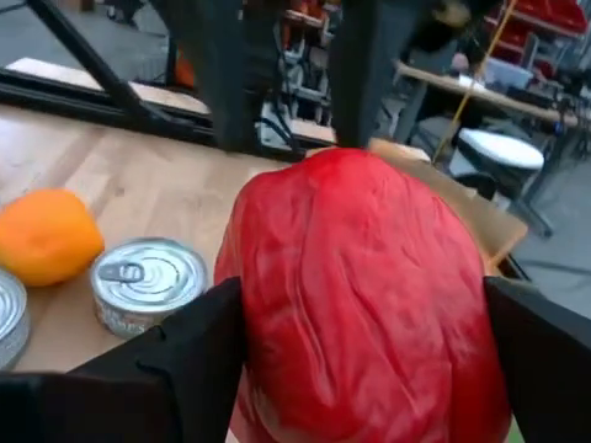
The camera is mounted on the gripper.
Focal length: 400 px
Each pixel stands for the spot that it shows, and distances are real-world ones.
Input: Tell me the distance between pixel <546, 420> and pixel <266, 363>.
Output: 5.6 centimetres
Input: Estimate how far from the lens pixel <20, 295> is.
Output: 27.5 centimetres
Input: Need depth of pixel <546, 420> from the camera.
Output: 7.1 centimetres
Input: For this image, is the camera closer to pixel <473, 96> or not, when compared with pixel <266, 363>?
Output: No
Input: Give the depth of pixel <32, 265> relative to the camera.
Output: 29.4 centimetres
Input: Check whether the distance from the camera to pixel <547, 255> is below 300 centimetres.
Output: Yes
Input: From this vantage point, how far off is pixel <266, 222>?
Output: 9.9 centimetres
